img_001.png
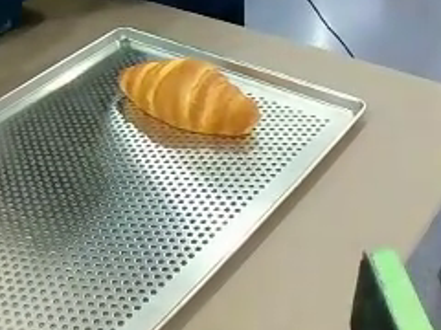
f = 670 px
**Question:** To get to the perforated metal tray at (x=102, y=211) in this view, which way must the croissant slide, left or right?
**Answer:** left

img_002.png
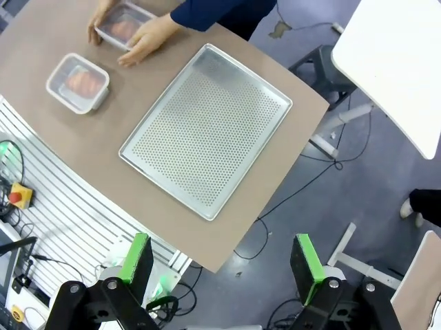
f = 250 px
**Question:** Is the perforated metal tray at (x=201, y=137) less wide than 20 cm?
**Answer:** No.

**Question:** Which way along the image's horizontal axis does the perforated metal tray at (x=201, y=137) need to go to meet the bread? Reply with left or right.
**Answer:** left

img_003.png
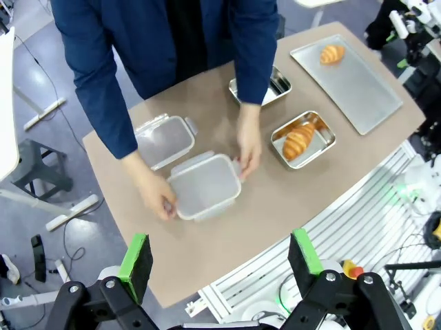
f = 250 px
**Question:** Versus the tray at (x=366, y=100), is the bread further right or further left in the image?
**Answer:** left

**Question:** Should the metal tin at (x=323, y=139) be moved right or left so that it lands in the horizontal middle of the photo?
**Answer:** left

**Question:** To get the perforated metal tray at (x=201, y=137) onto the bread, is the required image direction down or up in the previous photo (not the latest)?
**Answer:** up

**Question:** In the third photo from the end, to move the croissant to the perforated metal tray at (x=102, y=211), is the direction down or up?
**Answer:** down

